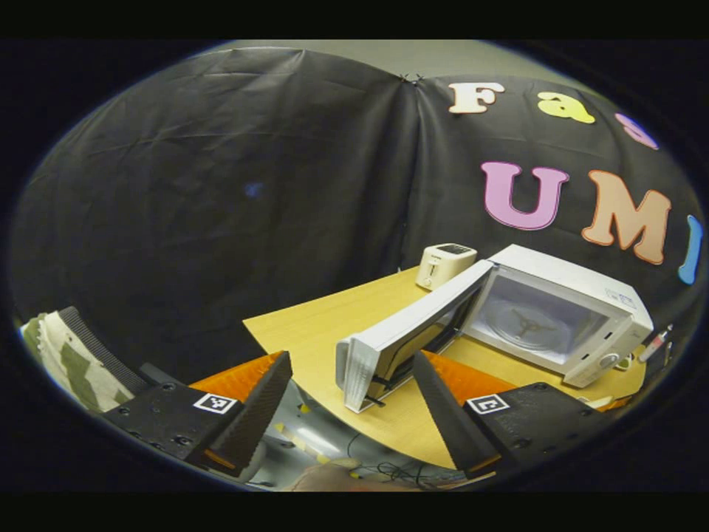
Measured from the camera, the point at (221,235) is 63.2 centimeters away.
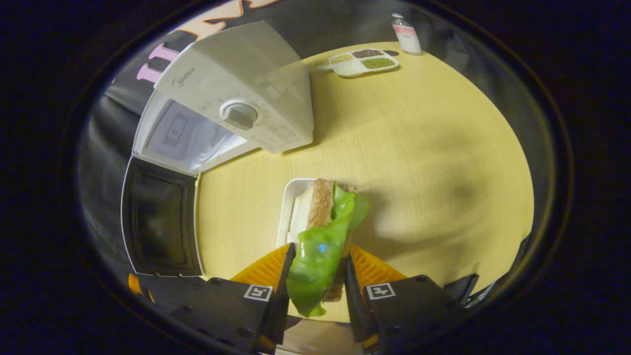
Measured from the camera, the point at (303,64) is 29.2 centimeters away.
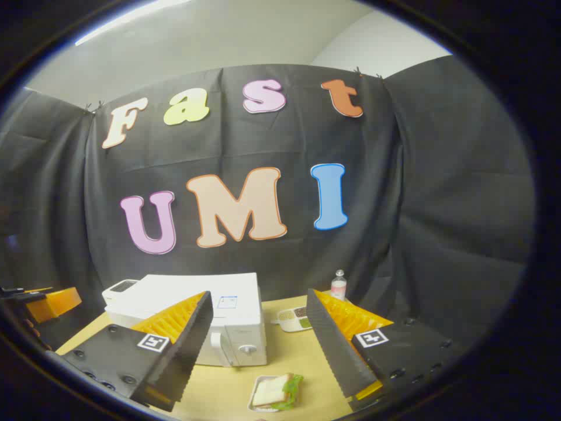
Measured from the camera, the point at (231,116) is 69.4 centimeters away.
